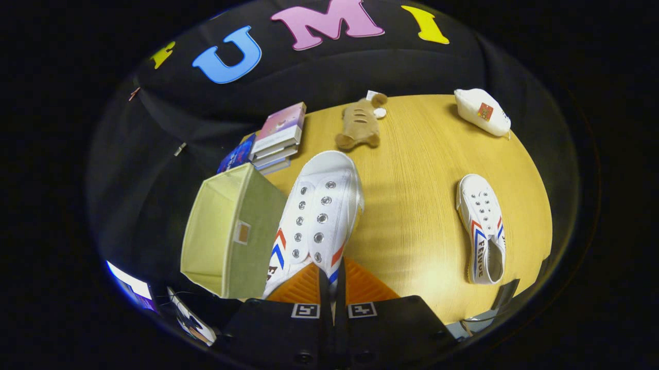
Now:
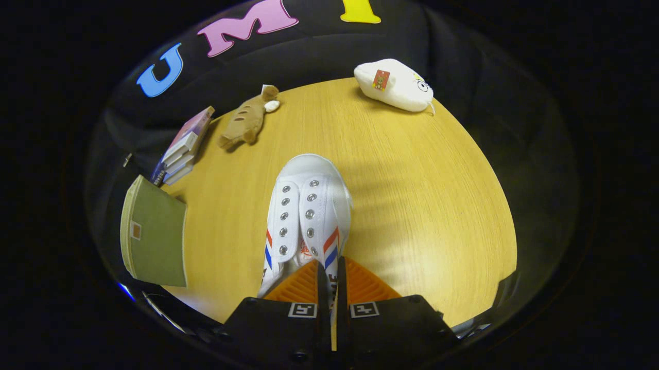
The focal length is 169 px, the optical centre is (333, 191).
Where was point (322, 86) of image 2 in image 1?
[414, 100]
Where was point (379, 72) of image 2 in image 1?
[483, 104]
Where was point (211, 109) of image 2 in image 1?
[304, 105]
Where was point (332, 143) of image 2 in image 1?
[454, 156]
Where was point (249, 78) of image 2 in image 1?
[342, 81]
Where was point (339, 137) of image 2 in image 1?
[457, 152]
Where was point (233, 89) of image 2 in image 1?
[323, 89]
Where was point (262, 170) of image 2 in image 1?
[399, 173]
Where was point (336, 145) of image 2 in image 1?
[458, 159]
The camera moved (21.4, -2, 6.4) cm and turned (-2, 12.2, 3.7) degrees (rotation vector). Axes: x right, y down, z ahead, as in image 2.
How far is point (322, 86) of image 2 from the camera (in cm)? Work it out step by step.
Same point in image 1: (414, 100)
Lens distortion: too large to triangulate
Depth by eye ≈ 48.1 cm
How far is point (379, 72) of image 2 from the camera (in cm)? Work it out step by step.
Same point in image 1: (483, 104)
Lens distortion: too large to triangulate
Depth by eye ≈ 22.7 cm
